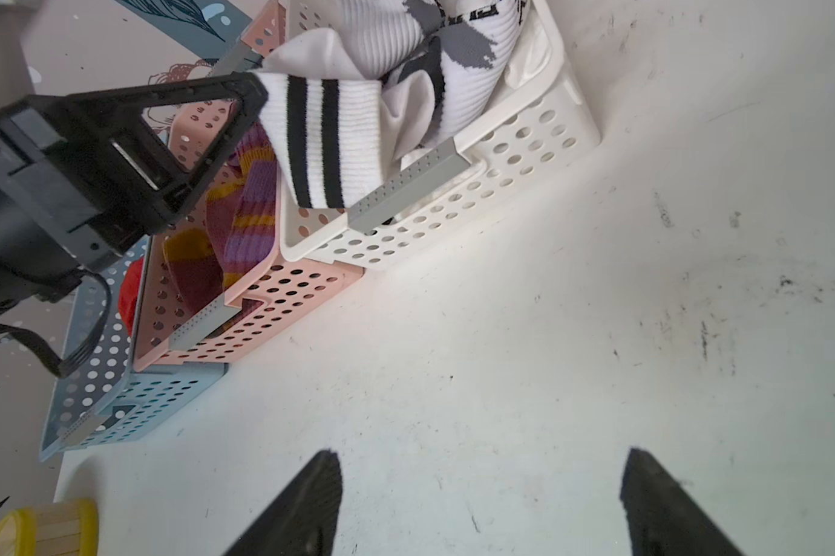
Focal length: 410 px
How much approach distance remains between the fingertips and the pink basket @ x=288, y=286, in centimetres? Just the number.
20.1
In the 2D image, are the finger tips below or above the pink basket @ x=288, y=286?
below
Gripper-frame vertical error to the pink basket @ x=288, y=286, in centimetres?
down: 8.3
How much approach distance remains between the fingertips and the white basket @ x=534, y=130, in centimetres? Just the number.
15.6
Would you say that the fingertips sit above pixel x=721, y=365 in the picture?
no
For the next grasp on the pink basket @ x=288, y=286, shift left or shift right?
left
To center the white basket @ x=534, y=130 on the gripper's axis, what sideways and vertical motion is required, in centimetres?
right: 2.8, then up: 3.9
